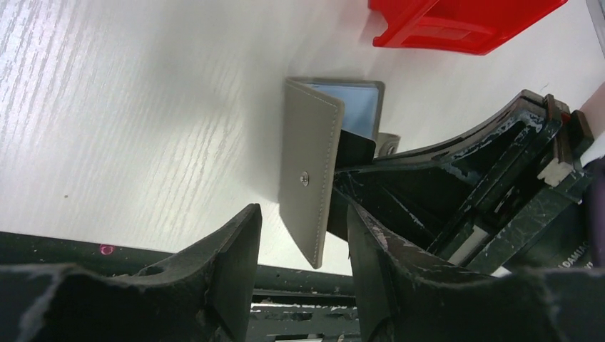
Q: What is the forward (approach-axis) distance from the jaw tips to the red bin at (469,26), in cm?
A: Approx. 14.0 cm.
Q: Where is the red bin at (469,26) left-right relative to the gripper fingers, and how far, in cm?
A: Roughly 12.0 cm to the right for the red bin at (469,26).
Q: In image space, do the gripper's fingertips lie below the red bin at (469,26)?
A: Yes.
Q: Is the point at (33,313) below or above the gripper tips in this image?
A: The point at (33,313) appears below the gripper tips in the image.
